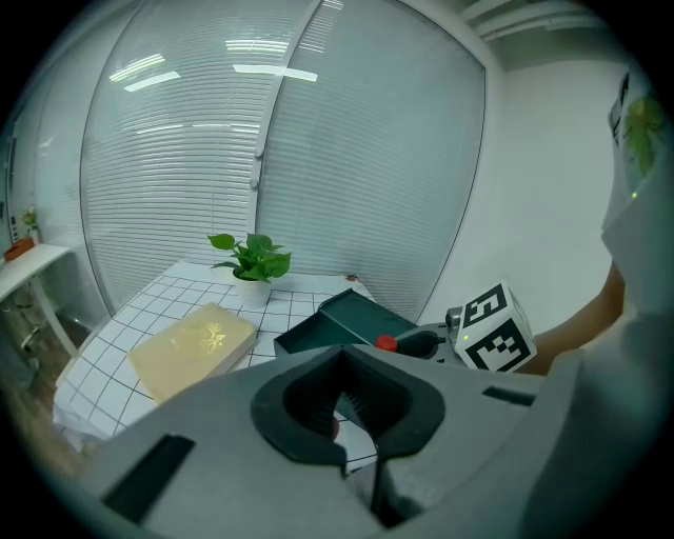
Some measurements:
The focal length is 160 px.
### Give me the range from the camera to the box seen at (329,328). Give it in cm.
36.5cm

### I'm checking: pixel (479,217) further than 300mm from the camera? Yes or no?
Yes

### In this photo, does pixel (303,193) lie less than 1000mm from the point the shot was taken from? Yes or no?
Yes

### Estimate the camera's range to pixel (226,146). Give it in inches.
16.2in

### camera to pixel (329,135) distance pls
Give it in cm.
48.8cm

